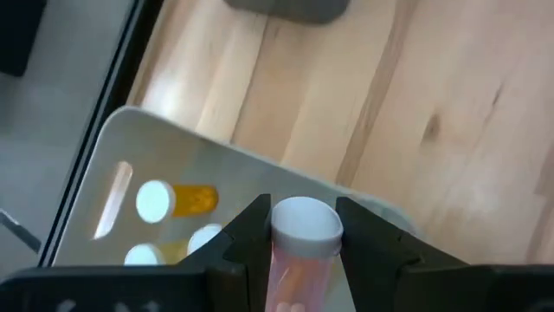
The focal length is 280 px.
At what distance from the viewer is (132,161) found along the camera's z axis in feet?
0.640

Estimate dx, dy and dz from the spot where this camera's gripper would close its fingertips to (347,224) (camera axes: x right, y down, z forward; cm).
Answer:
(1.2, 0.2, -1.9)

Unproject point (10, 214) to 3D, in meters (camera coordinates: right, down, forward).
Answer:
(-1.647, 0.342, 1.703)

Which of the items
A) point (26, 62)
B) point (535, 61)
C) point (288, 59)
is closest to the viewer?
point (535, 61)

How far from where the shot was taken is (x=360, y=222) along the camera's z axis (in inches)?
3.22

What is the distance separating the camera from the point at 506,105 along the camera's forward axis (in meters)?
0.173

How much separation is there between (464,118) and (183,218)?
0.227 metres

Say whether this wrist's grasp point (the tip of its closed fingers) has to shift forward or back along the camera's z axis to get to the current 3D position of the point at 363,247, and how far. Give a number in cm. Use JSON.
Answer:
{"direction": "back", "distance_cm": 3.0}

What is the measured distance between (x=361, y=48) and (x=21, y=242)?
2.197 metres

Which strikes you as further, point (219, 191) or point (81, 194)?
point (219, 191)

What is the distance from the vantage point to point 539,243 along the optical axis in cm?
15.9

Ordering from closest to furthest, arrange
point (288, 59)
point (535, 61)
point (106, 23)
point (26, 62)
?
point (535, 61), point (288, 59), point (106, 23), point (26, 62)

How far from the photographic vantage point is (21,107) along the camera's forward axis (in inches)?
71.64

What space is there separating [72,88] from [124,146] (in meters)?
1.916

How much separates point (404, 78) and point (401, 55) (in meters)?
0.018

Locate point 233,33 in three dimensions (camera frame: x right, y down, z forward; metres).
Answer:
(-0.042, -0.114, 0.254)

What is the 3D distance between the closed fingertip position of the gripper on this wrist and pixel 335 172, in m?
0.101

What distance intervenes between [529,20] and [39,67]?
243.5cm

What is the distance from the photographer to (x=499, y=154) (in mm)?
171

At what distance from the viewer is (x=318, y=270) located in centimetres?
9.5

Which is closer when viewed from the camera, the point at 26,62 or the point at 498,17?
the point at 498,17

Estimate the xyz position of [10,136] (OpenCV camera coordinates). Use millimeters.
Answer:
(-1758, -145, 1816)

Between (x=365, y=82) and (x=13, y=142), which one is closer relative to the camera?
(x=365, y=82)

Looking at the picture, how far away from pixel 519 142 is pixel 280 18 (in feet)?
0.638

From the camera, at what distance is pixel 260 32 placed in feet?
0.799

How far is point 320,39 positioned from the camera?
223mm

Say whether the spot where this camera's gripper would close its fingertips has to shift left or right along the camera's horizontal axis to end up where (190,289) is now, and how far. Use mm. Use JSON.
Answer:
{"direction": "left", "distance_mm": 21}
